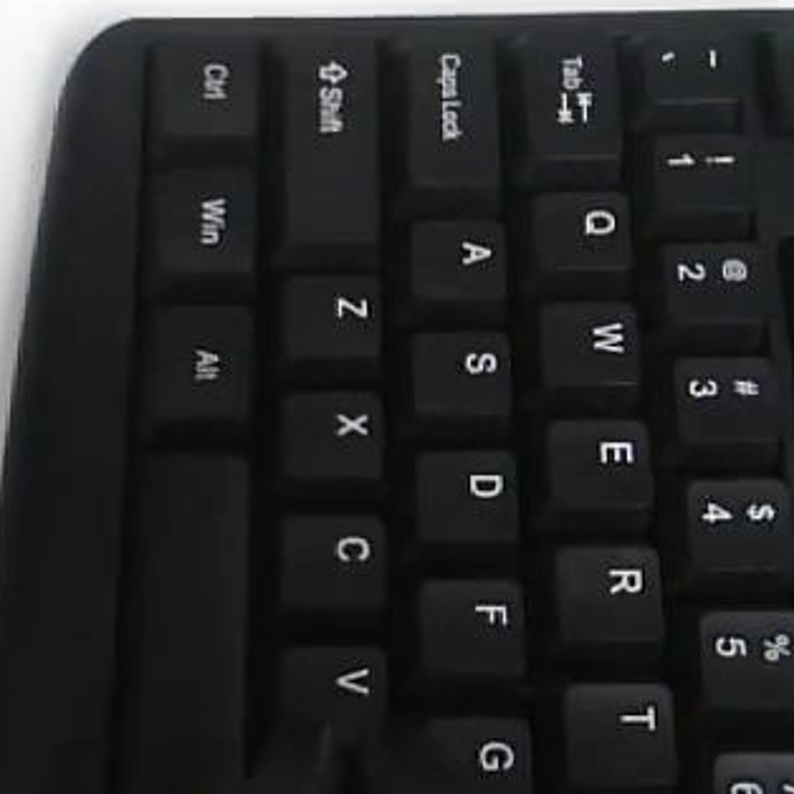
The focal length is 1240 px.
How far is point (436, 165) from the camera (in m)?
0.192
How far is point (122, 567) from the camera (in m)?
0.176
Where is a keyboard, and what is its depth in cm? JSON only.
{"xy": [494, 385], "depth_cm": 18.1}
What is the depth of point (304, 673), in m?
0.168
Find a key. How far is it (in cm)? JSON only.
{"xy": [329, 72], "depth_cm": 19.8}
